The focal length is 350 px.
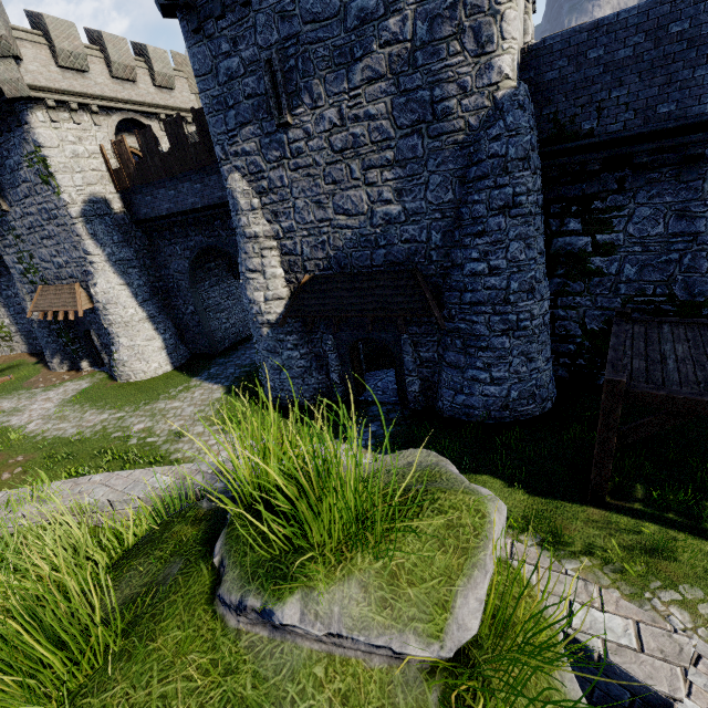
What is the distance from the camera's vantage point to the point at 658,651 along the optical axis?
2.12m

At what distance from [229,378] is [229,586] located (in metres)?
17.8

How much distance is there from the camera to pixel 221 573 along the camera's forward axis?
2260 mm

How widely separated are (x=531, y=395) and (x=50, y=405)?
23.9 m

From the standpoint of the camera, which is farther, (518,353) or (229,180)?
(229,180)

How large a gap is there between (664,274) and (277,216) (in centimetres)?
1209

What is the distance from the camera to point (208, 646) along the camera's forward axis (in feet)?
6.58

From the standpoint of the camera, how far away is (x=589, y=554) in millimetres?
7277

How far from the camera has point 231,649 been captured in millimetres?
1958

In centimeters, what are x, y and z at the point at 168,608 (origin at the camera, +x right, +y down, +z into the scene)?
(-114, 157, 218)

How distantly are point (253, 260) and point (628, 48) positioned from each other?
39.5ft

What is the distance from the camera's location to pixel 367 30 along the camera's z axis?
9195 mm

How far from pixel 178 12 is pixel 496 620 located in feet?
54.2

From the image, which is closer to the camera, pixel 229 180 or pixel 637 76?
pixel 637 76

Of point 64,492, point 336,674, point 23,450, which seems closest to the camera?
point 336,674

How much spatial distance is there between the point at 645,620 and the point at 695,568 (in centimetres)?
644

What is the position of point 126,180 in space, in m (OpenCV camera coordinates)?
(-11.87, -9.04, 18.48)

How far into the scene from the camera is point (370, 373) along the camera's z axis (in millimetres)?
16750

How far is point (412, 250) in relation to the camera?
11.2 metres

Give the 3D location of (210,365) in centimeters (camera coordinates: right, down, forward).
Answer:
(-850, 69, 2102)

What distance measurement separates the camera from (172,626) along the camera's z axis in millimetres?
2092

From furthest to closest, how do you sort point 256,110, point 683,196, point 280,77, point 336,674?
point 256,110 > point 280,77 > point 683,196 > point 336,674

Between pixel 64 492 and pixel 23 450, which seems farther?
pixel 23 450
